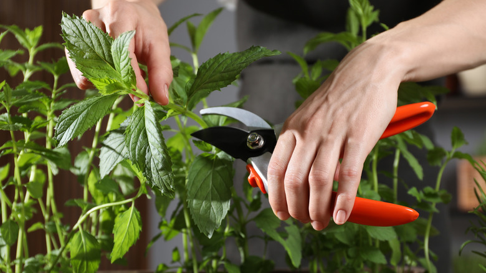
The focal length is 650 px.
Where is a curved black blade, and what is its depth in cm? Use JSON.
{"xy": [236, 141], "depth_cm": 58.2}
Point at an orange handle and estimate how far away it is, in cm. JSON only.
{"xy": [378, 212], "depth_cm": 50.8}
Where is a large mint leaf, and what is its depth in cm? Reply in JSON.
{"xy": [149, 148], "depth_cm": 48.1}
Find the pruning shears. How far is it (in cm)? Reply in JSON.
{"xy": [266, 143], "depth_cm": 58.3}
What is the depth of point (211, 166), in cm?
58.0
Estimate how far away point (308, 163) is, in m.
0.506
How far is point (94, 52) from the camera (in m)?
0.502
